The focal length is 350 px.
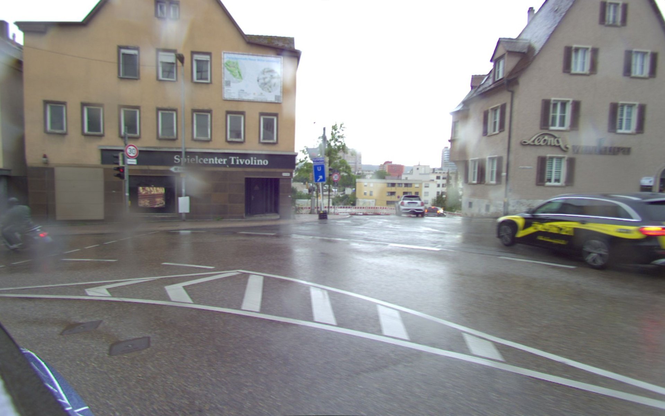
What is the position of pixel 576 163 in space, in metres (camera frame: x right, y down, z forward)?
(14.75, -2.47, 20.42)

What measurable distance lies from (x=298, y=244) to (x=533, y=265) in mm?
6026

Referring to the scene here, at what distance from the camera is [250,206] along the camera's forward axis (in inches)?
820

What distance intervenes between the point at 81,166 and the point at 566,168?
26.9m

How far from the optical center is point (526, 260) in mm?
7670

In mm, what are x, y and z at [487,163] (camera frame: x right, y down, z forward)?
(10843, -2866, 23415)

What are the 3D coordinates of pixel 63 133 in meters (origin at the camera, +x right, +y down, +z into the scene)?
(-13.39, -3.59, 17.53)

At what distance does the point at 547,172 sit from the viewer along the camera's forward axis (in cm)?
2049

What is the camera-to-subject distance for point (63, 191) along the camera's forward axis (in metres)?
17.8

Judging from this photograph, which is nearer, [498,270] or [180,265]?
[498,270]

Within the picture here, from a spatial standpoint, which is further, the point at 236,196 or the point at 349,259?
the point at 236,196

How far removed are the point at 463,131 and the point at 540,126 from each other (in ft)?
22.0

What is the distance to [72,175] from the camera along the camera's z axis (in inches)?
701

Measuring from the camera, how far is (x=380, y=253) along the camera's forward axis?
8.72 metres

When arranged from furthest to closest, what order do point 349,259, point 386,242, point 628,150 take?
point 628,150 → point 386,242 → point 349,259

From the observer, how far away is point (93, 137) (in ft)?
58.0

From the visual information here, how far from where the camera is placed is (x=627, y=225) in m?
6.14

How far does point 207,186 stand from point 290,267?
246 inches

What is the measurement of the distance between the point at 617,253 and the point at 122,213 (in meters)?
20.1

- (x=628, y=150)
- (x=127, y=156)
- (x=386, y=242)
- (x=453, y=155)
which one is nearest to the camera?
(x=386, y=242)

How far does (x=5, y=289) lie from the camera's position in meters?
6.19

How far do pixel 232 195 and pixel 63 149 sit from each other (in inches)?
339

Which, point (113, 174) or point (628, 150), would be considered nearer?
point (113, 174)
